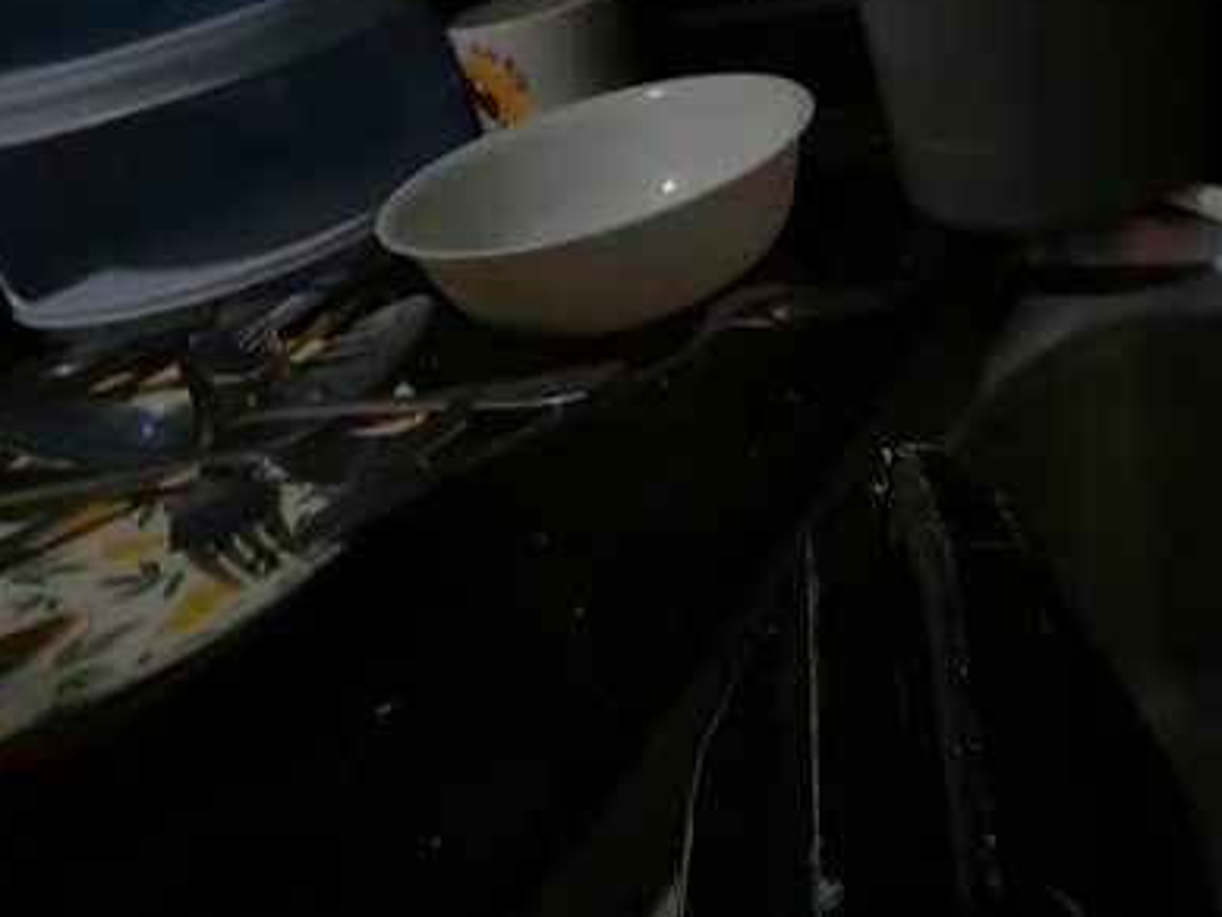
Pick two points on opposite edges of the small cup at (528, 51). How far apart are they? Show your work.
Actual size ≈ 7.5 cm
Edges: (464, 74), (625, 19)
Size in pixels = sqrt((625 - 464)^2 + (74 - 19)^2) = 170 px
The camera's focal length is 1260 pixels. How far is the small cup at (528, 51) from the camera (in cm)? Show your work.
Distance = focal length * actual size / size in pixels = 1260 * 7.5 / 170 = 55.6 cm
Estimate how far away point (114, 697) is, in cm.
24.9
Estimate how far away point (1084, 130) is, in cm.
40.2
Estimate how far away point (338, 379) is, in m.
0.378
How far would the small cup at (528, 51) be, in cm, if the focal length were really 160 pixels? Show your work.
Distance = focal length * actual size / size in pixels = 160 * 7.5 / 170 = 7.1 cm
